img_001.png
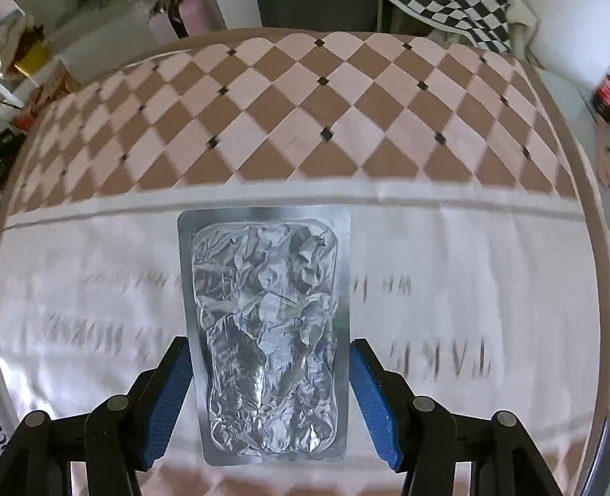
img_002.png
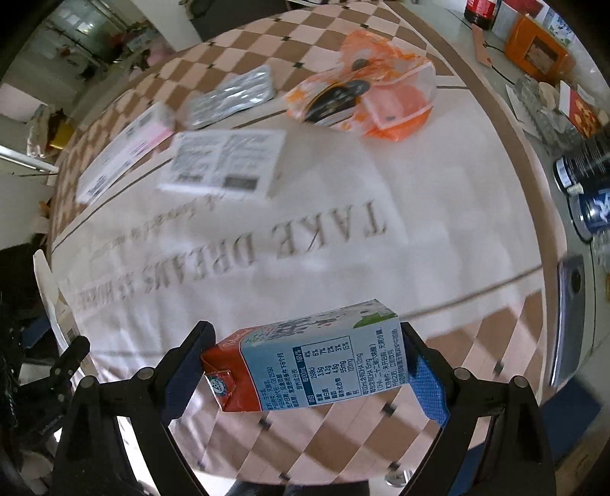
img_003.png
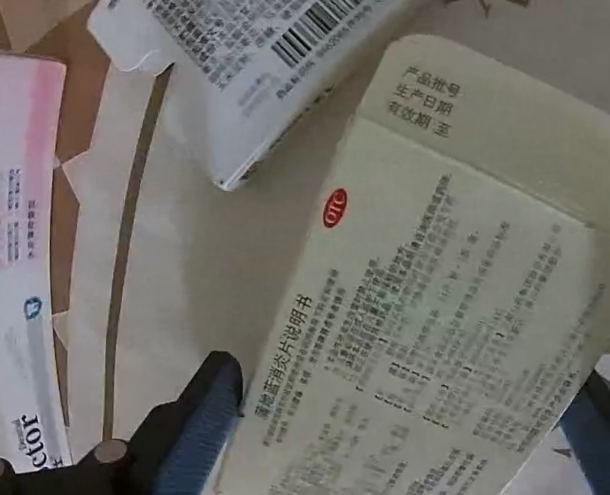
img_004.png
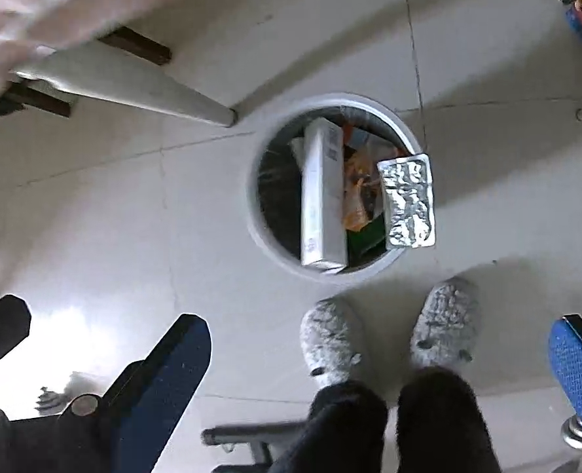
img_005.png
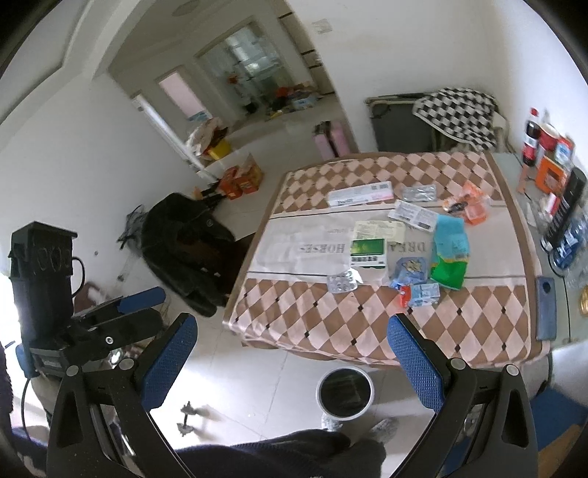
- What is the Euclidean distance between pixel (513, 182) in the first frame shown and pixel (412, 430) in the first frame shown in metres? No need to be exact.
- 0.29 m
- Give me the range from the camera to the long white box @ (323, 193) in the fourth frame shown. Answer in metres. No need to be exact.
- 0.52 m
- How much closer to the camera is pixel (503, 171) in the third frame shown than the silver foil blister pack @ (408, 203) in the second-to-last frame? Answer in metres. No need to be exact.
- 0.41 m
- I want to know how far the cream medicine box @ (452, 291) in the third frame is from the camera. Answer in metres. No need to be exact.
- 0.08 m
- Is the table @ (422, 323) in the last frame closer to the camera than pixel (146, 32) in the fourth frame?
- yes
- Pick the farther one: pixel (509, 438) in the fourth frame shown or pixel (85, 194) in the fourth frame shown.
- pixel (85, 194) in the fourth frame shown
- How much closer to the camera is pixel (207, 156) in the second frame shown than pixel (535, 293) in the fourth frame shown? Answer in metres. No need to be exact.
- 0.45 m
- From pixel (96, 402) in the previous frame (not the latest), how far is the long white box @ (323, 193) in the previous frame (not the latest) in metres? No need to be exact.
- 0.46 m
